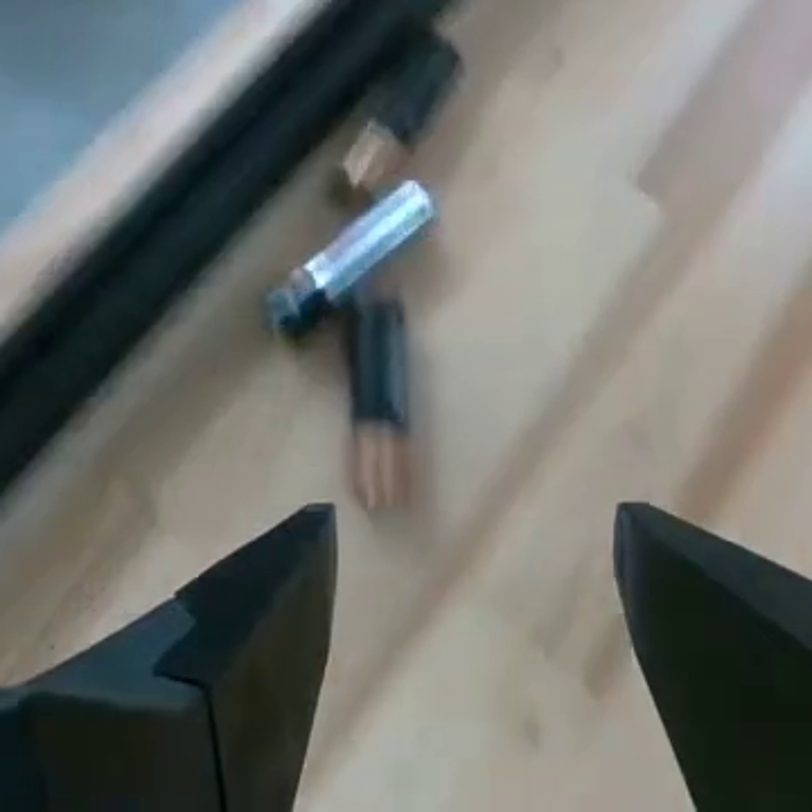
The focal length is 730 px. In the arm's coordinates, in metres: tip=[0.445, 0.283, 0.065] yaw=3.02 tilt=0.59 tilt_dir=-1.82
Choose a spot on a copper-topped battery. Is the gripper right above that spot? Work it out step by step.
Copper-topped battery: at (427, 68)
Going straight down, the gripper lands at: (439, 558)
Error right in the image ~ -0.004 m
Error up in the image ~ 0.123 m
Image right, in the arm's axes = (cos(yaw), sin(yaw)) = (cos(3.02), sin(3.02)) = (-0.993, 0.121)
Image up, in the arm's axes = (-sin(yaw), cos(yaw)) = (-0.121, -0.993)
Move = error right * image right + error up * image up = -0.004 * (-0.993, 0.121) + 0.123 * (-0.121, -0.993) = (-0.011, -0.123) m
Target = tip + move = (0.445, 0.283) + (-0.011, -0.123) = (0.434, 0.160) m
Distance to move = sqrt((-0.011)**2 + (-0.123)**2) = 0.123 m
Lined up (within 0.02 m)? 0.123 >= 0.02, so no
